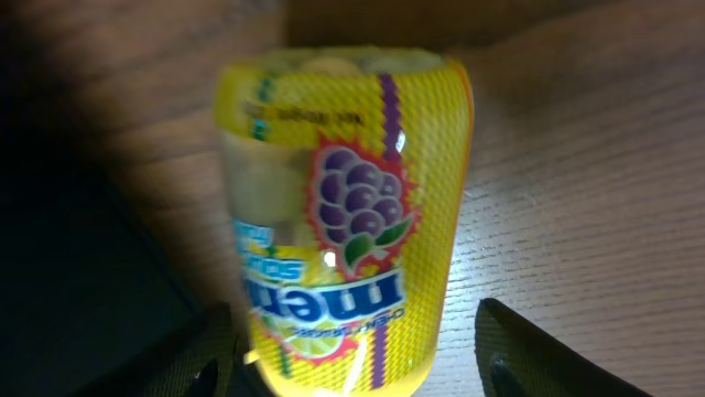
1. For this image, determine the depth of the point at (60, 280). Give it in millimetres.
Looks like 118 millimetres.
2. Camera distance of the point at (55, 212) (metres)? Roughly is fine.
0.12 metres.
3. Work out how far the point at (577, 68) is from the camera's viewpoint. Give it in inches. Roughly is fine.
Around 4 inches.
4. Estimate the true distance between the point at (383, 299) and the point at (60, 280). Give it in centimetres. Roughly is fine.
~11 centimetres
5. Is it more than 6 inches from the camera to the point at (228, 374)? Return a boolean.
False
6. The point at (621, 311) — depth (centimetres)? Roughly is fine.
Roughly 13 centimetres.
